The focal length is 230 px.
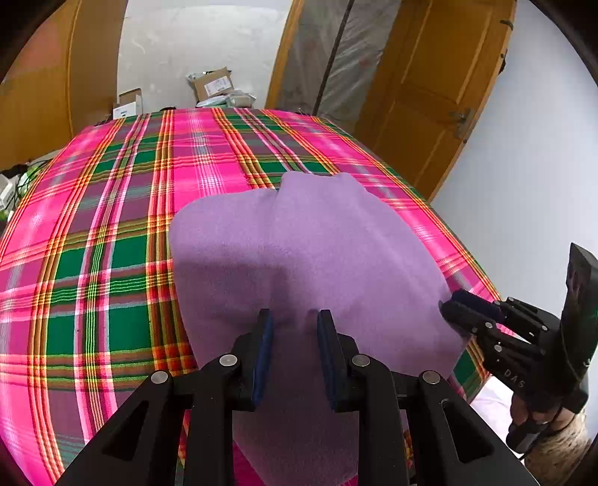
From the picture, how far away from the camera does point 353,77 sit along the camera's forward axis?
1.392 metres

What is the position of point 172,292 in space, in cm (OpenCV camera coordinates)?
(-9.9, 2.9, 16.3)

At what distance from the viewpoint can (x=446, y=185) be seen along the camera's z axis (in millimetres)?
1075

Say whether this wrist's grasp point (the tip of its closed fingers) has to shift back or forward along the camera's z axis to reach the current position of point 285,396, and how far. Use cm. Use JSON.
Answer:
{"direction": "back", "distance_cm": 2.5}

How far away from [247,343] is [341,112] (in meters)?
2.033

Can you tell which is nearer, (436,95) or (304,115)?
(304,115)

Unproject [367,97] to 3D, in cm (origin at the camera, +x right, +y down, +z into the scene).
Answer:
(58.0, -131.4, 151.5)

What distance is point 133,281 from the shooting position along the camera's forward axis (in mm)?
158

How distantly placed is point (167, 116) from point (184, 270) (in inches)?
20.68

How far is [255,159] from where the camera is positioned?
0.342 m

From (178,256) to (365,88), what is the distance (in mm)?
2049

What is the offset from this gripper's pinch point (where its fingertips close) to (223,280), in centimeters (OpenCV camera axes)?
(-4.5, -2.0, 0.6)

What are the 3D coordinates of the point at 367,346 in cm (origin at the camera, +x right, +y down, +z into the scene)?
(4.5, 5.7, 13.4)

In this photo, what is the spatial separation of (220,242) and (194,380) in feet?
0.321

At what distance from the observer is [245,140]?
15.30 inches

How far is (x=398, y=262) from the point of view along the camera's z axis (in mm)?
186

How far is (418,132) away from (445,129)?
0.706ft

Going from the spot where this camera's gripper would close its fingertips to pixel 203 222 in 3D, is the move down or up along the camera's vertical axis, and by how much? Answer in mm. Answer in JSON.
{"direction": "up", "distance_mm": 60}

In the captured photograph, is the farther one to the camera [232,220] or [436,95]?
[436,95]

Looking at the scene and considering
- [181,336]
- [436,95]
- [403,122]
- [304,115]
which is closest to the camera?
[181,336]

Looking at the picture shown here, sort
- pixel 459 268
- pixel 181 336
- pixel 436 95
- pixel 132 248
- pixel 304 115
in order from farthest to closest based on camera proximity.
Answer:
pixel 436 95, pixel 304 115, pixel 459 268, pixel 132 248, pixel 181 336

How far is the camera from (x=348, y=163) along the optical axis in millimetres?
422

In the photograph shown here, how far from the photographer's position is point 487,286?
11.08 inches

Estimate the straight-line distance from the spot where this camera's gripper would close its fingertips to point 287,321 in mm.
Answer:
7

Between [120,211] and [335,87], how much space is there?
1.854 m

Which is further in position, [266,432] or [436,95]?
[436,95]

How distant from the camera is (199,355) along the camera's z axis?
0.117 m
